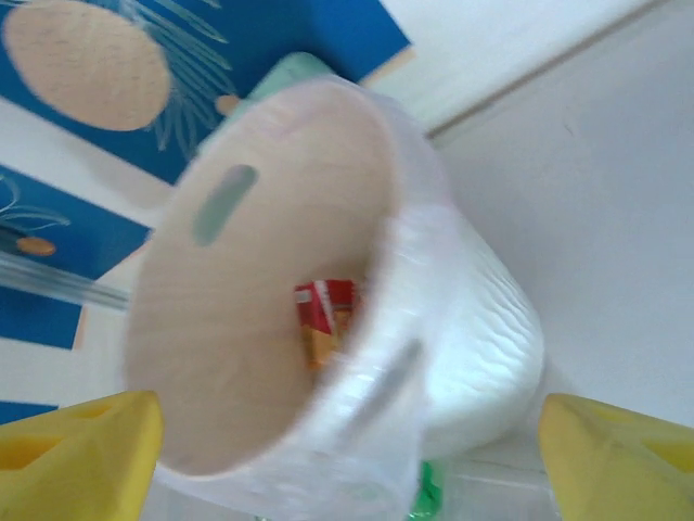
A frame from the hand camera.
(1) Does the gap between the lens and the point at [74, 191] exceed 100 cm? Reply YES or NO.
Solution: NO.
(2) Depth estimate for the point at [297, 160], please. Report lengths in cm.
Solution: 37.1 cm.
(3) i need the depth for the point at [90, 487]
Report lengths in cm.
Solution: 7.0 cm.
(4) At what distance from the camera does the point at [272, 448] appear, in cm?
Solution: 19.3 cm.
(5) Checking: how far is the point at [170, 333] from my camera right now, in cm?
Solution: 35.6 cm.
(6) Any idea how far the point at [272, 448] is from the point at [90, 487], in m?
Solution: 0.133 m.
